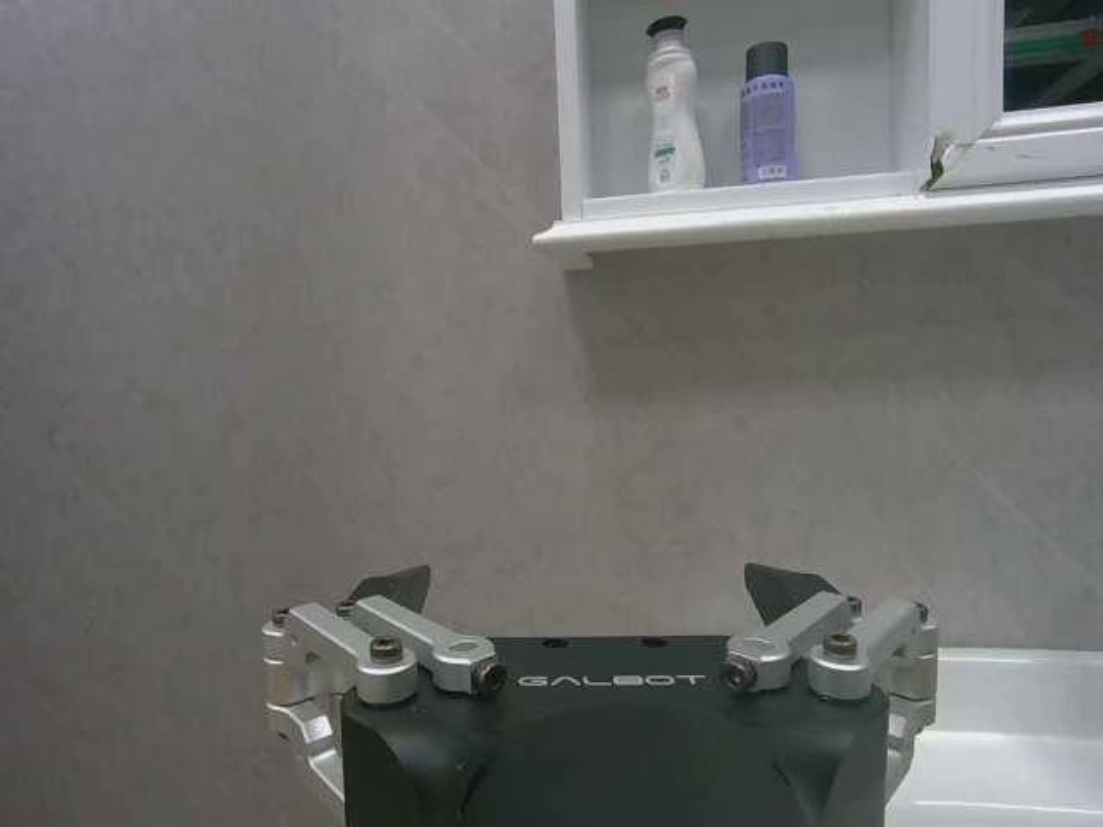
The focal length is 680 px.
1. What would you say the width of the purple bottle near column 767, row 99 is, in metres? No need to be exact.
About 0.04m, judging by the image.
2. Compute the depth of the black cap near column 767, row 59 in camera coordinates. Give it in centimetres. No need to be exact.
That's 55cm.
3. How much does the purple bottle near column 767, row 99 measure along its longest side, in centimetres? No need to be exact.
Roughly 11cm at its longest.
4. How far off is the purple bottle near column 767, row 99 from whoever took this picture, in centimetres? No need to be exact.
Around 55cm.
